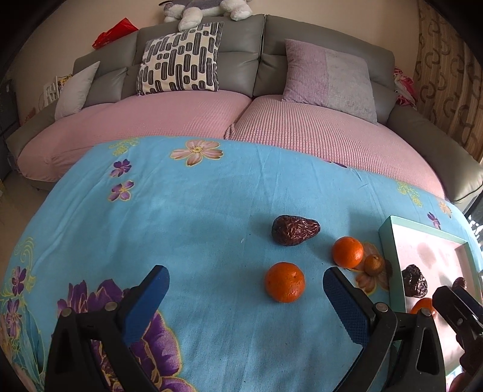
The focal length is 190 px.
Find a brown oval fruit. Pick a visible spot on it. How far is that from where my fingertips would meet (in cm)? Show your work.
Where the fingertips would meet: at (244, 261), depth ~ 13.1 cm
Brown oval fruit: at (290, 230), depth ~ 17.6 cm
Ahead = object depth - fingertip depth = 17.6 - 13.1 = 4.5 cm
Right of the fingertips ~ 4.5 cm
Down from the fingertips ~ -1.7 cm
Straight-line distance = sqrt(ahead**2 + right**2 + down**2) = sqrt(4.5**2 + 4.5**2 + (-1.7)**2) = 6.6 cm
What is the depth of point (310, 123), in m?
0.435
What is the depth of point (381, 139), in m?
0.437
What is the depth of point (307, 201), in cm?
23.7
